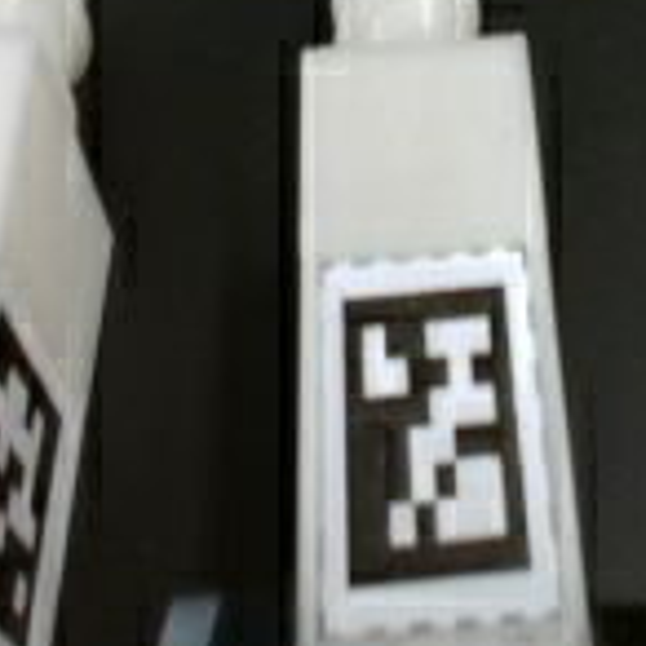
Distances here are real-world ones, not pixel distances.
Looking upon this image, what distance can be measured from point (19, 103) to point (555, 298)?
8.1 cm

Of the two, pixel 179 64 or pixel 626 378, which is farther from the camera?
pixel 179 64

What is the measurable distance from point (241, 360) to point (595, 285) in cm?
5.9

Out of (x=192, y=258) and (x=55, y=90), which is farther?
(x=192, y=258)

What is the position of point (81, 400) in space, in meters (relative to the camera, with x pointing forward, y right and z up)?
(0.112, -0.037, -0.007)

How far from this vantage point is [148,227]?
12.3 cm

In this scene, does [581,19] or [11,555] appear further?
[581,19]

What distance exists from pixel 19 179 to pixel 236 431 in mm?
37

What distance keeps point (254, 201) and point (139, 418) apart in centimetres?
2.8

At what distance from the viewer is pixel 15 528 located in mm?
96

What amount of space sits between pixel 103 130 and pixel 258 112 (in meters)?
0.03

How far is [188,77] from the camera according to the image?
0.13 m

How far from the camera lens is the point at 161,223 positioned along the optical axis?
0.405 feet

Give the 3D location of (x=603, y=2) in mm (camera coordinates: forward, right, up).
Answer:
(130, 54, 35)

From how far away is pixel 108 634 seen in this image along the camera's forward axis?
105 mm

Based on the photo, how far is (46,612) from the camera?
4.06 inches

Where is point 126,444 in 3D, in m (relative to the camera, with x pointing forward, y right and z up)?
(0.113, -0.030, -0.011)

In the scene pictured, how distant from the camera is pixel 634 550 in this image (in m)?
0.10

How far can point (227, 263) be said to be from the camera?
12.0 cm

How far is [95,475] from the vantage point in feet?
0.37

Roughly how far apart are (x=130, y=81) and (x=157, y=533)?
1.97 inches
